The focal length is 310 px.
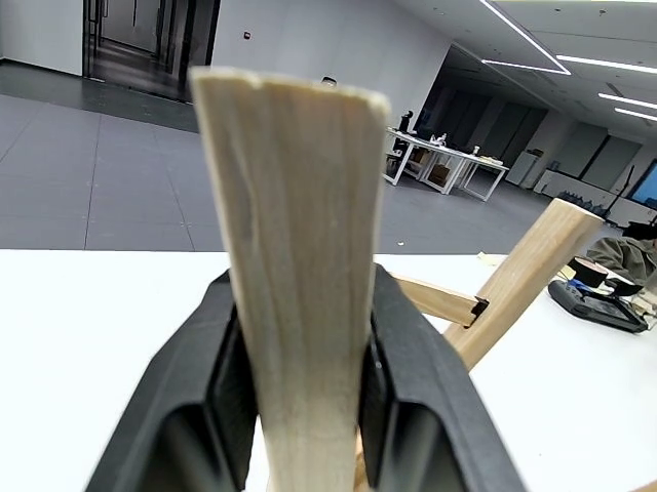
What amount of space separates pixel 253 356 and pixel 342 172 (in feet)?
0.132

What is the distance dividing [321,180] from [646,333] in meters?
1.093

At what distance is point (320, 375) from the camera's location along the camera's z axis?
0.065 metres

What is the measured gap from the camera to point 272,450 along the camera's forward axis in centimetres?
7.7

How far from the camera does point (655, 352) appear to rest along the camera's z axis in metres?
0.679

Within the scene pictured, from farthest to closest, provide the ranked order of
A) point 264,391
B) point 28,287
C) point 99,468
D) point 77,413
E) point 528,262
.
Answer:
point 28,287 > point 77,413 > point 528,262 > point 264,391 > point 99,468

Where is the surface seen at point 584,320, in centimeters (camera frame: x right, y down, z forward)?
(60.1, 14.9, 71.6)

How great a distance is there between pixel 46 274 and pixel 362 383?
1.358ft

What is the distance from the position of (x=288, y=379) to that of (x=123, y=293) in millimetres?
356

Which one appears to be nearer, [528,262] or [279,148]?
[279,148]

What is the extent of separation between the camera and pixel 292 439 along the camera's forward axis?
0.246 ft

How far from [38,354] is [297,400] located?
309 mm

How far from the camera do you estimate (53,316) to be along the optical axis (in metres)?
0.297

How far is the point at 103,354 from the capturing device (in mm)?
280

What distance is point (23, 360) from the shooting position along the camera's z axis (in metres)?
0.252

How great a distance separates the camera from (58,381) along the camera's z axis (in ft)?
0.812

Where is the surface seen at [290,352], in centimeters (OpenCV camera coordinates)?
(-0.7, 1.9, 6.2)

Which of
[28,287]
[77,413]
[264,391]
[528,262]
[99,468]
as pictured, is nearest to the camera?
[99,468]

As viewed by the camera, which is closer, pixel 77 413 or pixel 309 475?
pixel 309 475

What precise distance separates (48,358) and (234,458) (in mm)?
298

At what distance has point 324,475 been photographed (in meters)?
0.082

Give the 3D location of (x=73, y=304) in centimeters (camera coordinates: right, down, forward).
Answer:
(-25.3, 5.0, 31.4)
